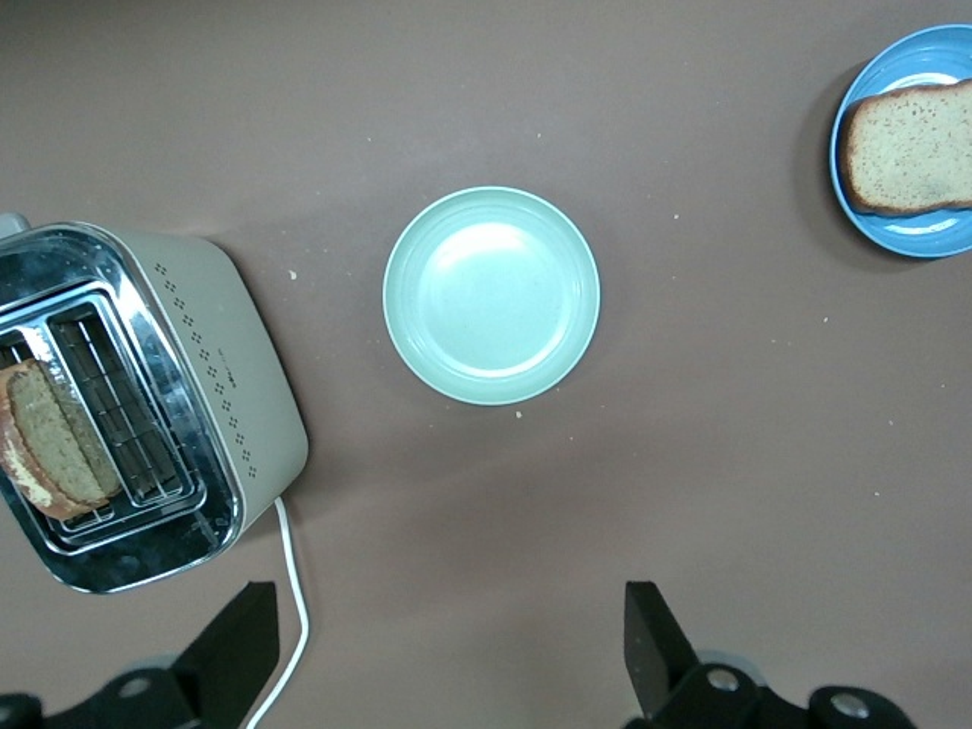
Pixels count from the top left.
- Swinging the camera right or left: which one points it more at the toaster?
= left
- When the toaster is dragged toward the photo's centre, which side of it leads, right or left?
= right
